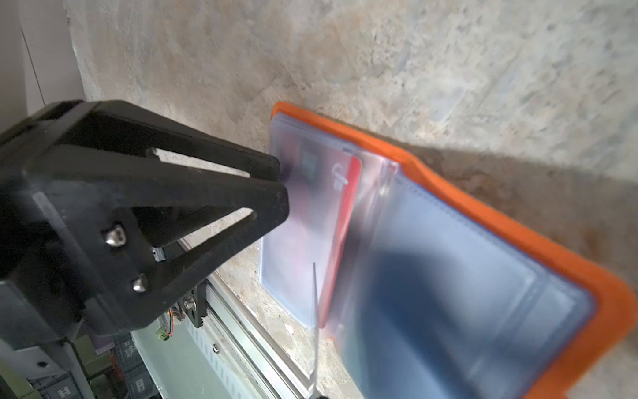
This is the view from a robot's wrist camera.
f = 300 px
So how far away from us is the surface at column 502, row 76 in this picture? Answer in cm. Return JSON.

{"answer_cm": 9.0}

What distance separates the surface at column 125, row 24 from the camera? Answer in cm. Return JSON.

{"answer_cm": 26.9}

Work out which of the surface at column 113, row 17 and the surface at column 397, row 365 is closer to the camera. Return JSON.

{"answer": "surface at column 397, row 365"}

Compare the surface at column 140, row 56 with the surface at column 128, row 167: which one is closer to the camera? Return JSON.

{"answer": "surface at column 128, row 167"}

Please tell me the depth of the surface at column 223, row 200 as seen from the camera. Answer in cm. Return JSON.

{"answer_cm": 11.0}

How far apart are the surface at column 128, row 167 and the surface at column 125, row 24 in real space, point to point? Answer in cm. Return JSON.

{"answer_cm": 23.8}

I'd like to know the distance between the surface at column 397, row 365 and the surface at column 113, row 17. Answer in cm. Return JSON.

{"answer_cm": 34.5}

